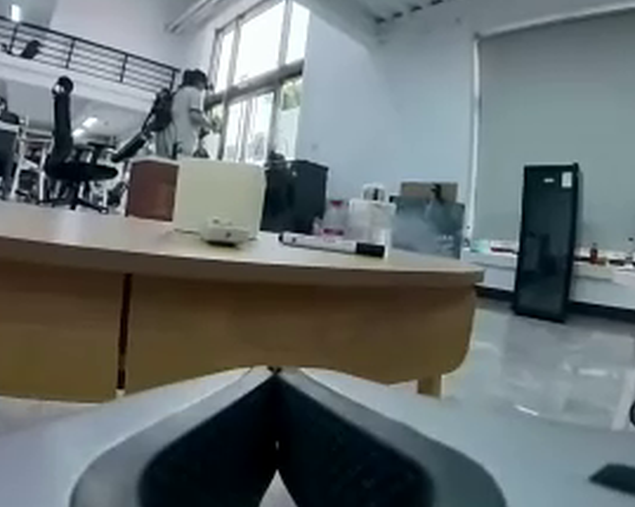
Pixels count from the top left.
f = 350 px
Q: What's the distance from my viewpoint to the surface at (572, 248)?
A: Around 2.209m
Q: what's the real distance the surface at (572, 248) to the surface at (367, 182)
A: Around 2.353m
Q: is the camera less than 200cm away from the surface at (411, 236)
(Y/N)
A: N
